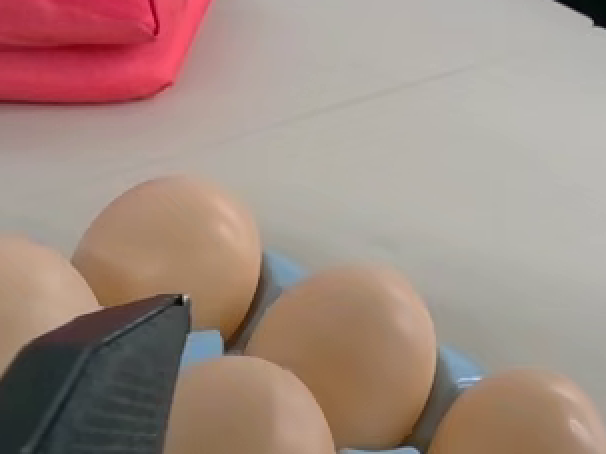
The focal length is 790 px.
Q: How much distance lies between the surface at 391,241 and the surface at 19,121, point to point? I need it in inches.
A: 5.7
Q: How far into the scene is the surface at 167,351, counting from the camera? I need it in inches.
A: 3.8
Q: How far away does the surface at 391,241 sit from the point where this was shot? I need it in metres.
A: 0.295
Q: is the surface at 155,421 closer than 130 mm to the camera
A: yes
